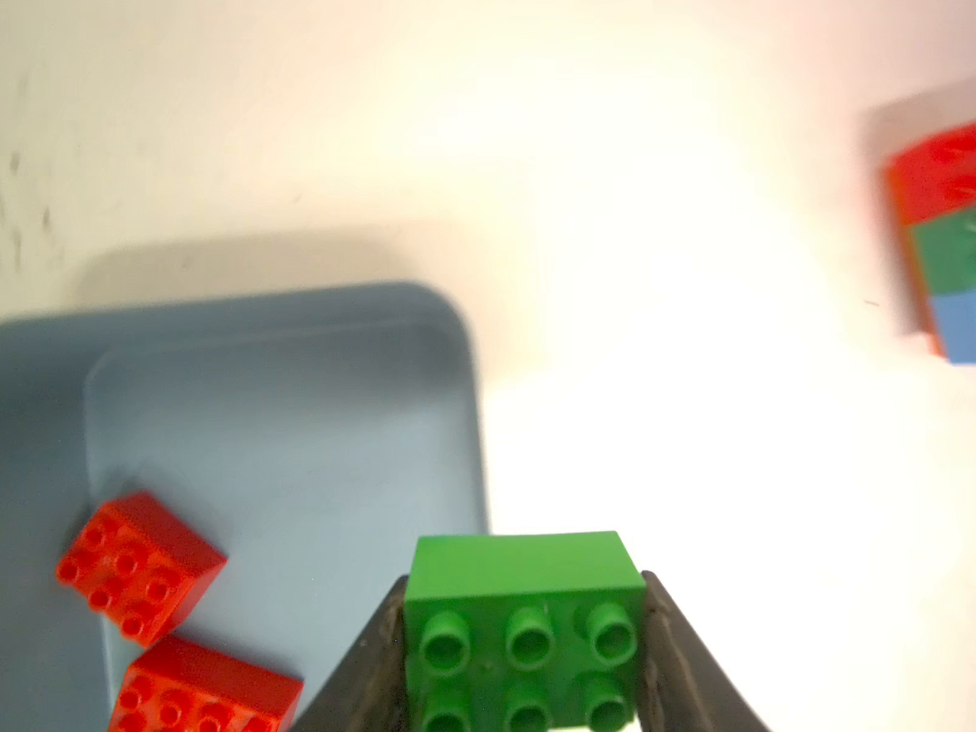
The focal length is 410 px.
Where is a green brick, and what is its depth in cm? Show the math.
Location: (521, 608)
Edges: (405, 631), (640, 631)
Size in the image = 640 - 405 = 235 px
Physical size ~ 4.2 cm
Distance from the camera = focal length * physical size / size in the image = 410 * 4.2 / 235 = 7.3 cm
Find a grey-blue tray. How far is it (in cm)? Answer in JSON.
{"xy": [289, 413], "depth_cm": 18.9}
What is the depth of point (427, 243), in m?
0.194
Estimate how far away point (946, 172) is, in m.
0.175
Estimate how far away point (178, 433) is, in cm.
18.6
